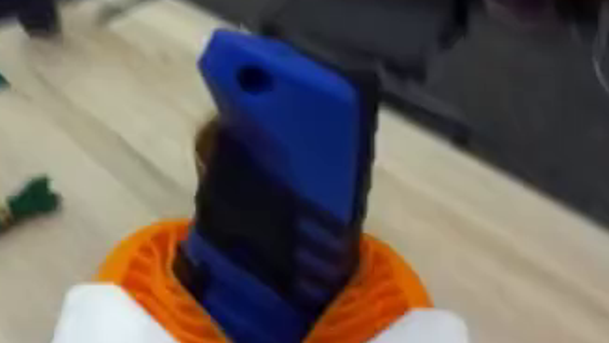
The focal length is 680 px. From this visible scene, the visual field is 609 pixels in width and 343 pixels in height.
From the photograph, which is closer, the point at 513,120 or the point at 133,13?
the point at 133,13

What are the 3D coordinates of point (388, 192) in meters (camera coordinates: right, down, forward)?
(0.088, 0.023, 0.734)

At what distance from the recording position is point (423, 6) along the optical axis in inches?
78.96

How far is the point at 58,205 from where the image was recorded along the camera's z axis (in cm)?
68.8

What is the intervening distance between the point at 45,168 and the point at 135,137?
0.110m

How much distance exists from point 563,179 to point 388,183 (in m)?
1.675

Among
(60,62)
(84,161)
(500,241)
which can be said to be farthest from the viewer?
(60,62)

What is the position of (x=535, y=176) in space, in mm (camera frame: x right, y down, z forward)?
(737, 16, 2261)

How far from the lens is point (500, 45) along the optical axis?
9.698 ft

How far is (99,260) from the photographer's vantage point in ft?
2.074

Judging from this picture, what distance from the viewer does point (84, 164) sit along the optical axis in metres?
0.744

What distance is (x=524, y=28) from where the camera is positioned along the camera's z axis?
3.092 metres

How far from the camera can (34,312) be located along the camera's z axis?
57.9cm

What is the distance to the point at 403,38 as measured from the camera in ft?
6.105

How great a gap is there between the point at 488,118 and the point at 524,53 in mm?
570

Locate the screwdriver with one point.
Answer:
[278, 207]

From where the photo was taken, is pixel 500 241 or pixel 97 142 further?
pixel 97 142

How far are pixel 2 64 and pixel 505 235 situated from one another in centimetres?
68.3
